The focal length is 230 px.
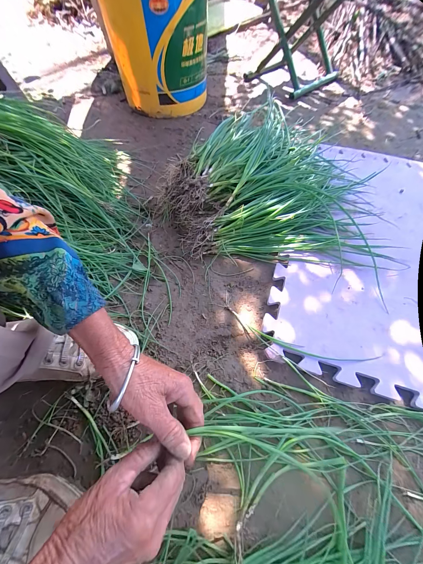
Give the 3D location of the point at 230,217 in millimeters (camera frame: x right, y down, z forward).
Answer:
(37, -125, 443)

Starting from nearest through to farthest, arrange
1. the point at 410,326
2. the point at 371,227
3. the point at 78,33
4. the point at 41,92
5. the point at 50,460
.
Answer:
1. the point at 50,460
2. the point at 410,326
3. the point at 371,227
4. the point at 41,92
5. the point at 78,33

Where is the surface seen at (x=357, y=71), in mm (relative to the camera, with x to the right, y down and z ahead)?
(505, -730, 798)

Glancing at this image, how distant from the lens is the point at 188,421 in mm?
245

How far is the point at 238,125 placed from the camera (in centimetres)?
46.3

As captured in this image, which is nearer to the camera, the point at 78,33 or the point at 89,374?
the point at 89,374

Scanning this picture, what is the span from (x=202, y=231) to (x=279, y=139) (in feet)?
0.81

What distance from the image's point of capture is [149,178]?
58.9cm

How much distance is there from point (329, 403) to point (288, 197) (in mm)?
359

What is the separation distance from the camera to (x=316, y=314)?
1.313 ft

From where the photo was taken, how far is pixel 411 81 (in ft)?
2.48

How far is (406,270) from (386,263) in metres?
0.04

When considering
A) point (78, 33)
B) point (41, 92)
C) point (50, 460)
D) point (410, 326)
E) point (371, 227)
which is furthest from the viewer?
point (78, 33)

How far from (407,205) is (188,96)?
0.66 metres

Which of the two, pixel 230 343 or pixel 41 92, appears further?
pixel 41 92

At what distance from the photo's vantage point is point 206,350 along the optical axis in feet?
1.29

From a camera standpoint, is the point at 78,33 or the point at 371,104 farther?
the point at 78,33

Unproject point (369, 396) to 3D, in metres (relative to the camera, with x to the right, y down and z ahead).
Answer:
(0.238, 0.172, 0.347)

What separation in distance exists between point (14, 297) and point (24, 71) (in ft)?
3.87

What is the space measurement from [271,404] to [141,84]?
2.794 feet

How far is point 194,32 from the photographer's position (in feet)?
1.81

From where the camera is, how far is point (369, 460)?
1.021ft

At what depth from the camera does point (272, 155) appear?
461mm
